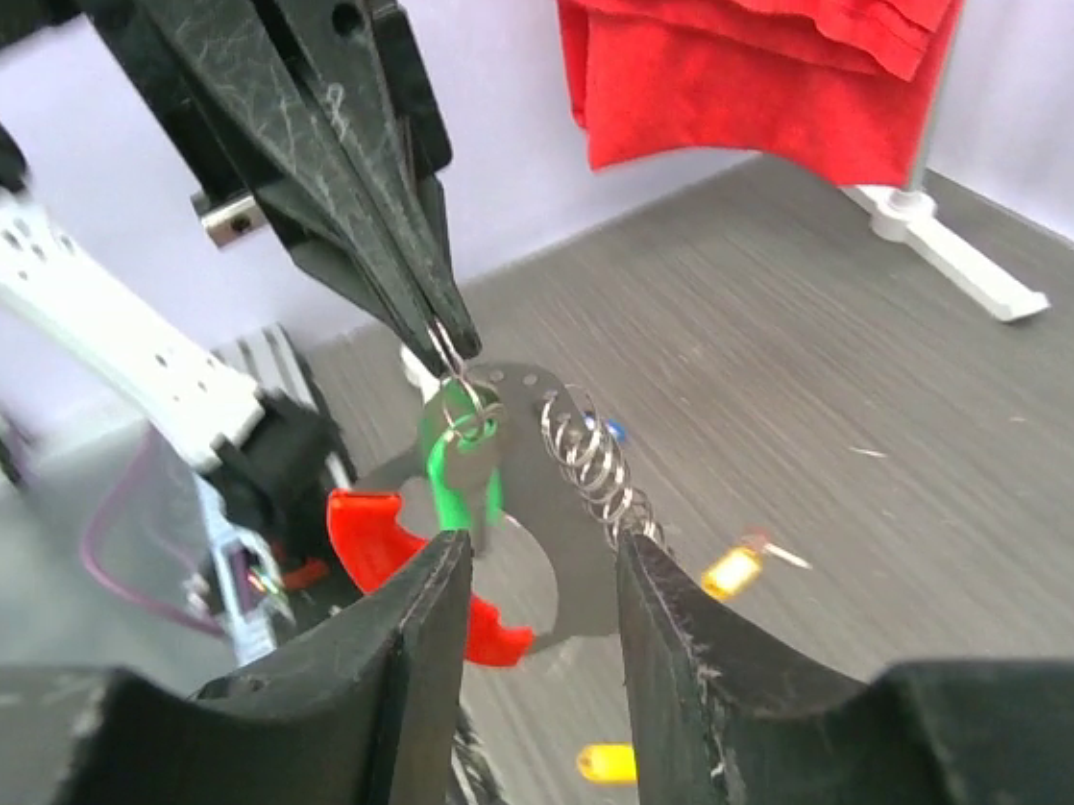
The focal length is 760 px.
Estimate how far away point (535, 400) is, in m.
0.201
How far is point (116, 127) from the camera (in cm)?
64.3
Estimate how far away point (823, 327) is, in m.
0.706
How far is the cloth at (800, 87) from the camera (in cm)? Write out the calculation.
Actual span ≈ 30.2 cm
Edges: (569, 87), (936, 87)
Span in the image = 936 - 569 = 367 px
Distance from the camera = focal length × actual span / span in the image = 760 × 30.2 / 367 = 62.5 cm
